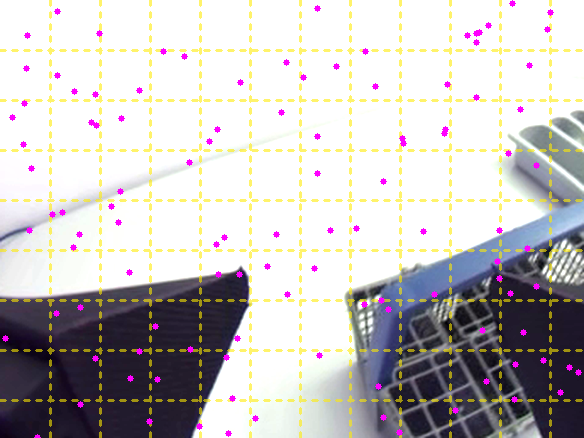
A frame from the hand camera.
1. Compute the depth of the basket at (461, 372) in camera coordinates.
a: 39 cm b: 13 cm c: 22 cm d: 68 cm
c
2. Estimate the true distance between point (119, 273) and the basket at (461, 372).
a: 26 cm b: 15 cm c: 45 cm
c
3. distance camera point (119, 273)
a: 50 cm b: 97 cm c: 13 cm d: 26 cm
a
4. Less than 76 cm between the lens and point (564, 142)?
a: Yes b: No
a
